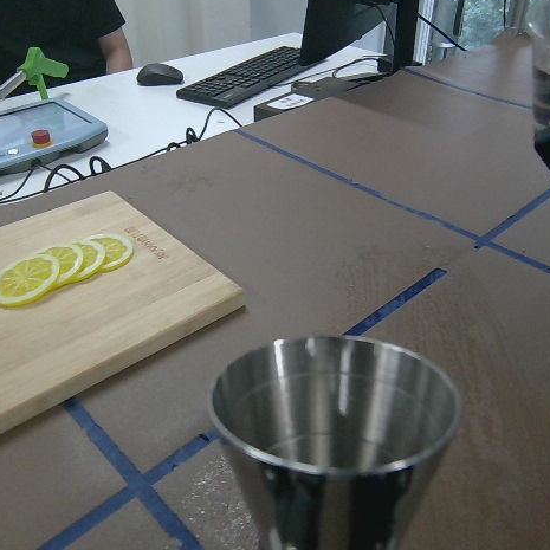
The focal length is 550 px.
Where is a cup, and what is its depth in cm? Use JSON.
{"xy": [336, 426], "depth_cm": 14.1}
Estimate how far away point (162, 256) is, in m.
0.50
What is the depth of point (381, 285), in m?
0.49
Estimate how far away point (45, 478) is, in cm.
33.5
